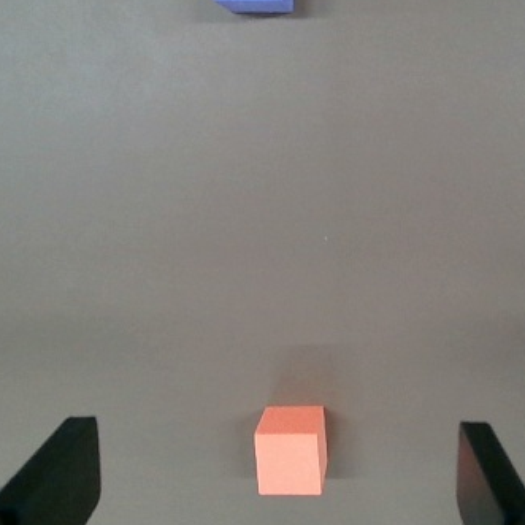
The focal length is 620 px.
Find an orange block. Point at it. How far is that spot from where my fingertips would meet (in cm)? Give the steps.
Where the fingertips would meet: at (284, 433), depth ≈ 16.4 cm
Orange block: at (291, 438), depth ≈ 57.6 cm
Ahead = object depth - fingertip depth = 57.6 - 16.4 = 41.2 cm
Right of the fingertips ≈ -2.1 cm
Down from the fingertips ≈ 15.5 cm
Distance = sqrt(ahead^2 + right^2 + down^2) = sqrt(41.2^2 + (-2.1)^2 + 15.5^2) = 44.1 cm
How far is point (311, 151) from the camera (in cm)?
59.4
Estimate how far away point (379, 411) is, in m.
0.627
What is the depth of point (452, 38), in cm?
56.7
